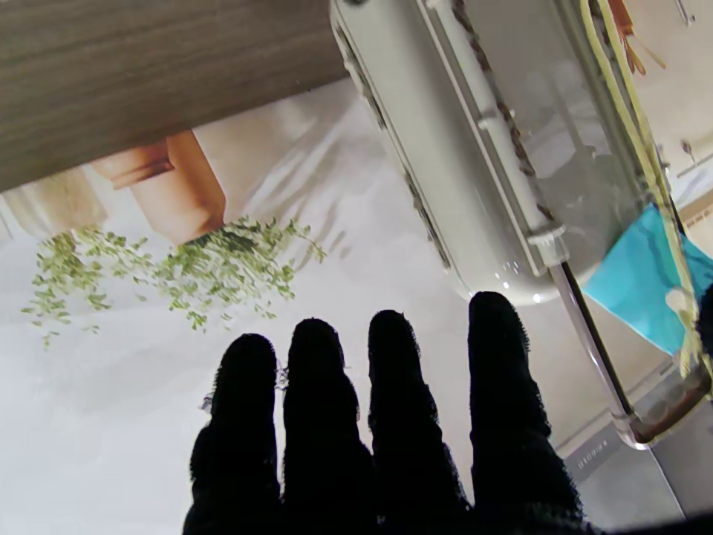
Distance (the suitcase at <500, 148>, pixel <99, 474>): 47 centimeters
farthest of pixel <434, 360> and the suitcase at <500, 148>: pixel <434, 360>
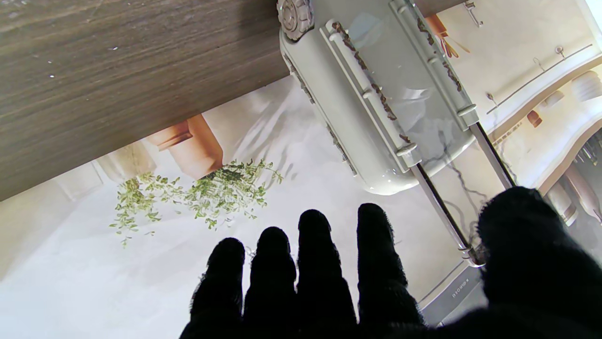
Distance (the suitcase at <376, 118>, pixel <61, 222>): 50 centimeters
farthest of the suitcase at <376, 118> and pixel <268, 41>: pixel <268, 41>
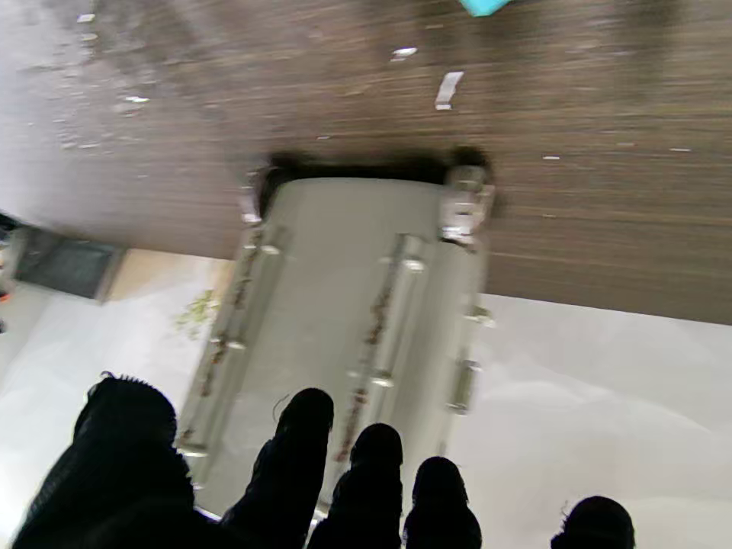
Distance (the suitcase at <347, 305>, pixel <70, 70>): 29 centimeters
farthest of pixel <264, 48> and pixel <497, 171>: pixel <497, 171>
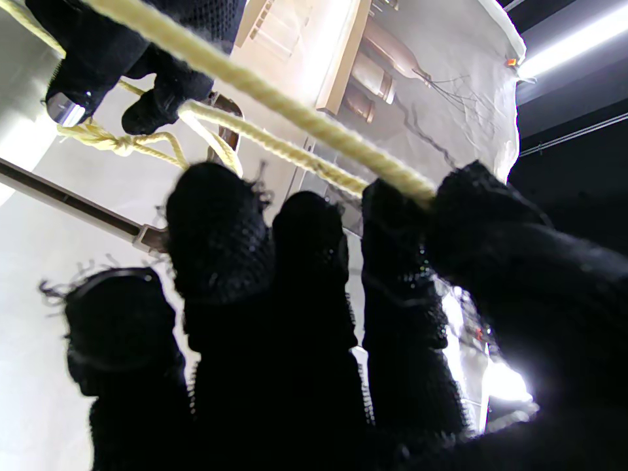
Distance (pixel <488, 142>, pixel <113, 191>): 80 centimeters
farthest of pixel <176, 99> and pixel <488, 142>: pixel <488, 142>
